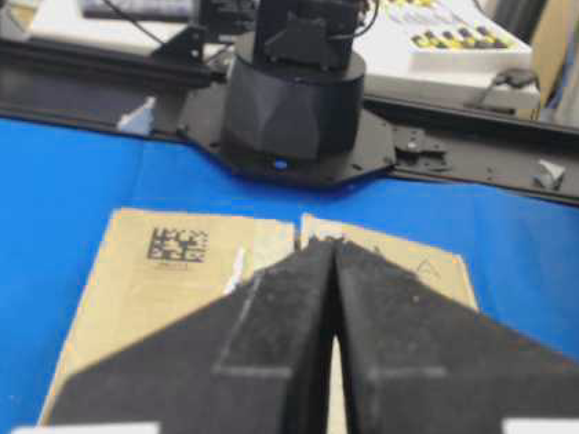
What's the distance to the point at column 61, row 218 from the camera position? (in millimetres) About 693 mm.
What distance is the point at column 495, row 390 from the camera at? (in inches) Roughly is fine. About 3 in.
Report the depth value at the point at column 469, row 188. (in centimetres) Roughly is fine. About 84 cm.
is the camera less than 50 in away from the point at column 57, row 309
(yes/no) Yes.
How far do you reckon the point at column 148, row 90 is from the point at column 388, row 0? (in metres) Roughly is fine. About 0.55 m.
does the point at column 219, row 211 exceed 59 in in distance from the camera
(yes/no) No.
